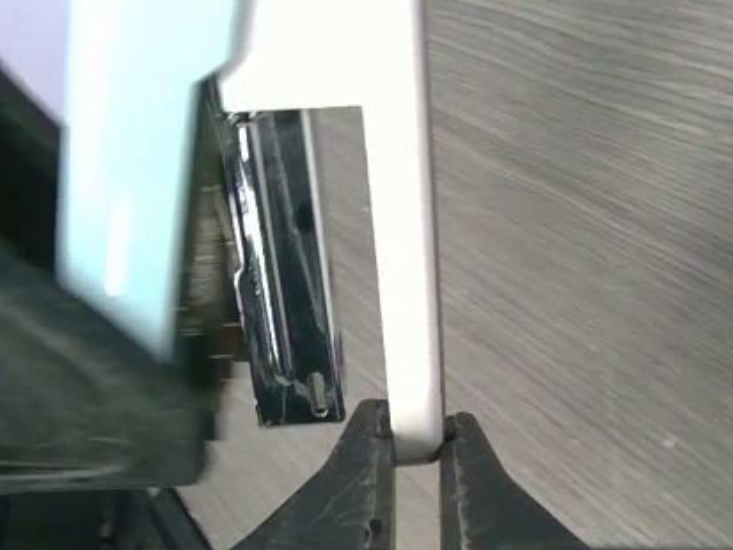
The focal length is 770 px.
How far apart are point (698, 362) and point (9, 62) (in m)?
0.55

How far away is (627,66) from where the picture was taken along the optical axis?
0.884 feet

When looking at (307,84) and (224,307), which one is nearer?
(307,84)

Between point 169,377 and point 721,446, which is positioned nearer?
point 169,377

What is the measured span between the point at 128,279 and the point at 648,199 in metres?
0.19

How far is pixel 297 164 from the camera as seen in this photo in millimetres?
118

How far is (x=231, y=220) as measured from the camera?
0.388 feet

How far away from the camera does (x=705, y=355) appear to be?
0.734 ft

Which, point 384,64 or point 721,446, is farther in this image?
point 721,446

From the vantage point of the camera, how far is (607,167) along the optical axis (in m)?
0.27

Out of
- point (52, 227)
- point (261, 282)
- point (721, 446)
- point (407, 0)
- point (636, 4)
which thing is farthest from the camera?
point (636, 4)

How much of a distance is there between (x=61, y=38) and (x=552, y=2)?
1.416 ft

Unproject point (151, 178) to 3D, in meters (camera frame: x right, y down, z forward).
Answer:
(-0.028, -0.013, 0.106)

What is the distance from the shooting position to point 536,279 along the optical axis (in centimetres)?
27.6

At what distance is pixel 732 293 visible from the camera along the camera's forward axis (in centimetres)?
22.3

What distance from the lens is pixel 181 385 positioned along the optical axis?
11.4cm

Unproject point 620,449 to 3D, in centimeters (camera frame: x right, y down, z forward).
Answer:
(8.1, 5.6, 23.6)

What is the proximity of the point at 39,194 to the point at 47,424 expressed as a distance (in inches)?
1.86

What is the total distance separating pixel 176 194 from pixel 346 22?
3.2 cm

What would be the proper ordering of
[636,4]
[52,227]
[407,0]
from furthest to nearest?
1. [636,4]
2. [52,227]
3. [407,0]

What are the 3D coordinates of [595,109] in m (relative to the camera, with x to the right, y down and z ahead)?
(0.083, -0.060, 0.275)

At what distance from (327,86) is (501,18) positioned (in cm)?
24.0

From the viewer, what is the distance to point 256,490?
1.183ft
